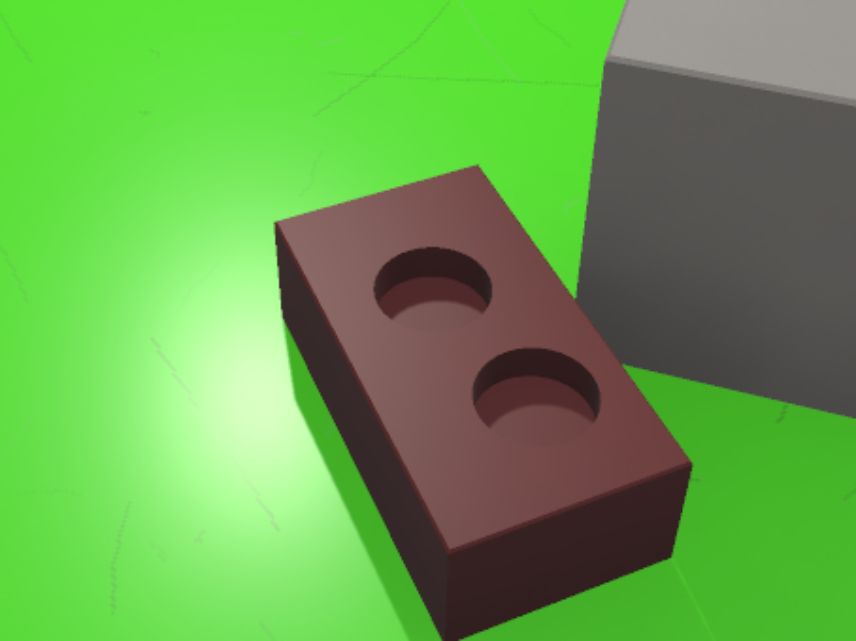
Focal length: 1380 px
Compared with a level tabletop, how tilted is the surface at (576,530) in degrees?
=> 90
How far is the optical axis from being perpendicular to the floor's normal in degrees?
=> 47
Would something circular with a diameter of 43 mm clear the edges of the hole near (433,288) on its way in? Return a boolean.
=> false
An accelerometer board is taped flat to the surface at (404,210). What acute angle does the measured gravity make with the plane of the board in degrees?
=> 90
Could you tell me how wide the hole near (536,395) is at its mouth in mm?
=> 23
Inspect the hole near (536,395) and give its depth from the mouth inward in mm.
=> 8
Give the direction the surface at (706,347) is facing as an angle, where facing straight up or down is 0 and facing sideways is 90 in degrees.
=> 90
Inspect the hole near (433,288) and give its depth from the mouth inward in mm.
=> 8
